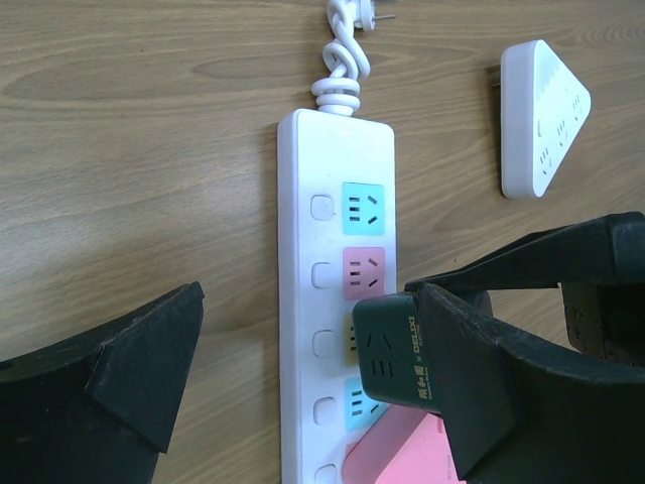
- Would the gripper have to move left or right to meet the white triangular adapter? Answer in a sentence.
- Relative to my fingers, the white triangular adapter is on my right.
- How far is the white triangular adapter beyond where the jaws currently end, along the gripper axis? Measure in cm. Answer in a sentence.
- The forward offset of the white triangular adapter from the gripper's fingertips along the tool axis is 23cm.
